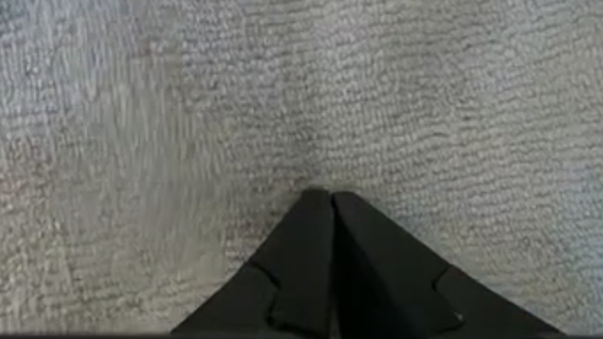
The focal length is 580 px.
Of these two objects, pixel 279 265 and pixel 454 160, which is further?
pixel 454 160

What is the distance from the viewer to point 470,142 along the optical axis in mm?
118

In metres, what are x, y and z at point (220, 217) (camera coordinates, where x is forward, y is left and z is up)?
(0.111, 0.016, -0.009)

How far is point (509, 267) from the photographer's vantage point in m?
0.118

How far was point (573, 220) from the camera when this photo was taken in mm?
121

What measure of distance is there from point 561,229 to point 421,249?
5.3 centimetres

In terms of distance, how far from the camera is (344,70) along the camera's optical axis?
115 millimetres

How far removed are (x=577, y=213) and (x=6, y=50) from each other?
0.119 metres

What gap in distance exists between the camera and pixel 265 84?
0.114 meters

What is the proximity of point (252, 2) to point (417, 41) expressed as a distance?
0.035 metres

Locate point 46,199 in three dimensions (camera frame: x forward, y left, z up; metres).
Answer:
(0.106, 0.047, -0.005)

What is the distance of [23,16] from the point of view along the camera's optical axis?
108 mm

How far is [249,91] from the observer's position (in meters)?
0.113

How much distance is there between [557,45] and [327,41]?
5.0 cm

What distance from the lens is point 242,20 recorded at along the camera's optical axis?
11.4 cm

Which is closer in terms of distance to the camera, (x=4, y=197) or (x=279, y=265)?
(x=279, y=265)

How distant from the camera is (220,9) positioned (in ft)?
0.372

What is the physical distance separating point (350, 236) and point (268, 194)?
0.096 feet

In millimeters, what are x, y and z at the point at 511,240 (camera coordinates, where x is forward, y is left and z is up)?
(119, -43, -14)

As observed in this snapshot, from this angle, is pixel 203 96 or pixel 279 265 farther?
pixel 203 96

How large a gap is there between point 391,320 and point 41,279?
0.067 meters
